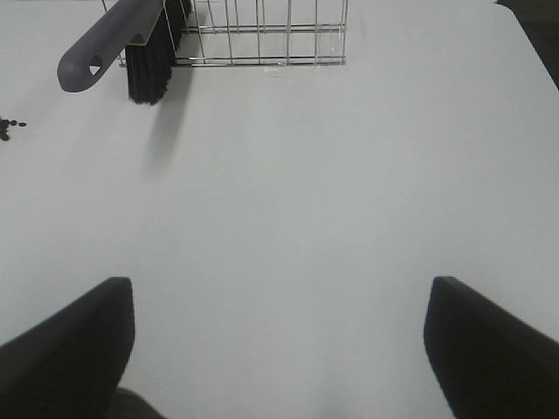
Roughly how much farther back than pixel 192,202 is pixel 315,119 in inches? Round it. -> It's 3 inches farther away.
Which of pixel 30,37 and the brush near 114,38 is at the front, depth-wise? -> The closer one is the brush near 114,38.
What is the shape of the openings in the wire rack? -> Roughly rectangular.
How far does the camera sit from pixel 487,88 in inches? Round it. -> 21 inches from the camera.
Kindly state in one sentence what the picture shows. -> The picture shows a robot gripper's view of a pale surface, with a grey-handled brush and a metal wire rack near the top.
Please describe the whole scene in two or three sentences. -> A mostly bare, pale, glossy surface fills the view, with a dark-bristled brush with a grey handle at the upper left and a metal wire rack along the top edge. Two dark gripper fingers extend into the view from the lower left and lower right. A small dark object is also visible at the left edge.
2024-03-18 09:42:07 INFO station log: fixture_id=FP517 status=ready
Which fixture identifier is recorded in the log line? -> The recorded fixture identifier is FP517.
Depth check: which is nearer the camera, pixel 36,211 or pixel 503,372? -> Pixel 503,372, by the look of it.
